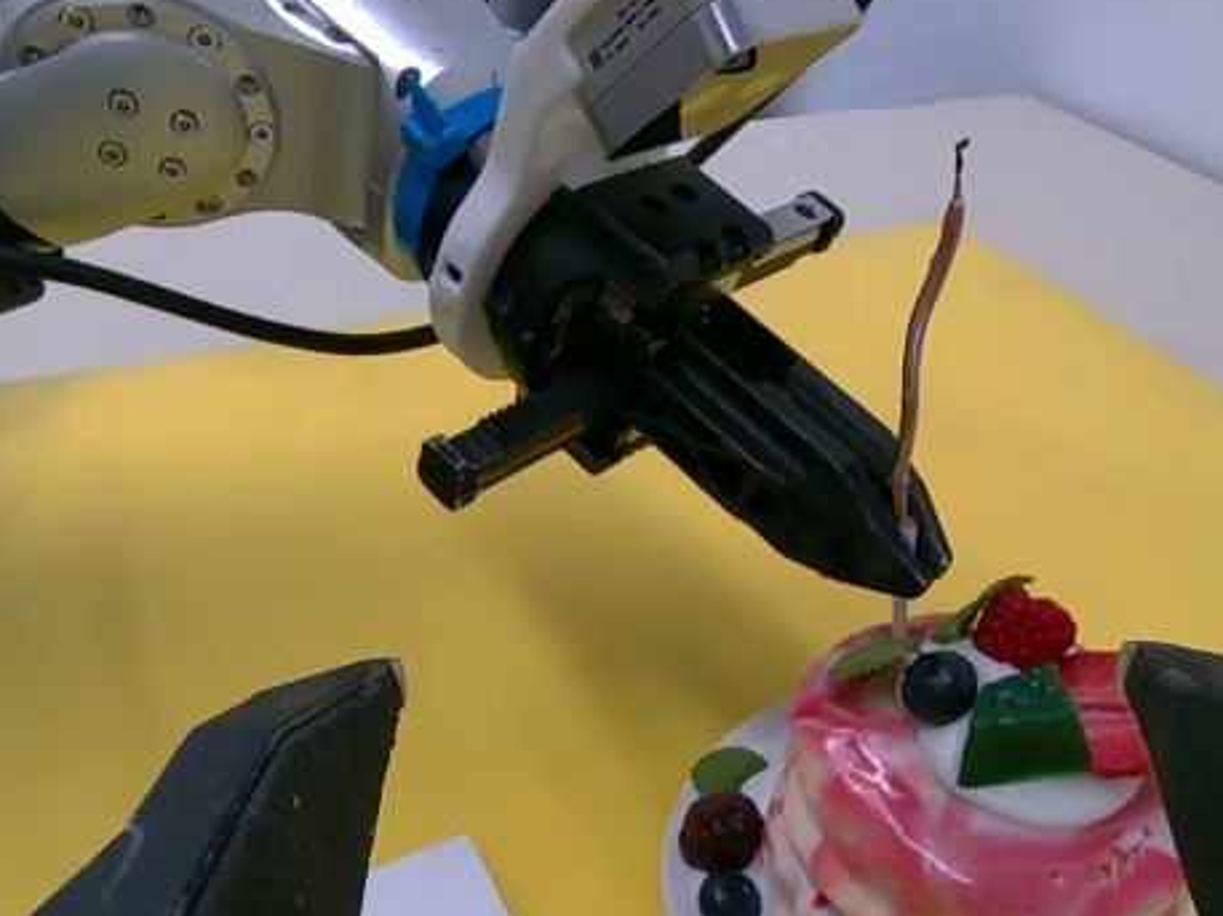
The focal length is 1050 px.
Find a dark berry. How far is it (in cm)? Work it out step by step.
Pixel: (722, 826)
Opposite edges: (682, 833), (762, 833)
Apparent span = 762 − 682 = 80 px
Actual span ≈ 1.9 cm
Distance from the camera = focal length × actual span / apparent span = 1050 × 1.9 / 80 = 24.9 cm
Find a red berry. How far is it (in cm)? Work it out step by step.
Pixel: (1026, 631)
Opposite edges: (980, 612), (1069, 647)
Apparent span = √((1069 − 980)² + (647 − 612)²) = 96 px
Actual span ≈ 1.8 cm
Distance from the camera = focal length × actual span / apparent span = 1050 × 1.8 / 96 = 19.7 cm
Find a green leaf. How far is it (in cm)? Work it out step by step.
Pixel: (722, 773)
Opposite edges: (692, 779), (765, 761)
Apparent span = √((765 − 692)² + (779 − 761)²) = 75 px
Actual span ≈ 1.9 cm
Distance from the camera = focal length × actual span / apparent span = 1050 × 1.9 / 75 = 26.6 cm
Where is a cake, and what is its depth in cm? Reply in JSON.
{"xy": [973, 858], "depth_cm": 18.8}
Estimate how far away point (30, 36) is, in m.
0.22
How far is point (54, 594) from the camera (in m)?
0.32
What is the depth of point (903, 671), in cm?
21.0
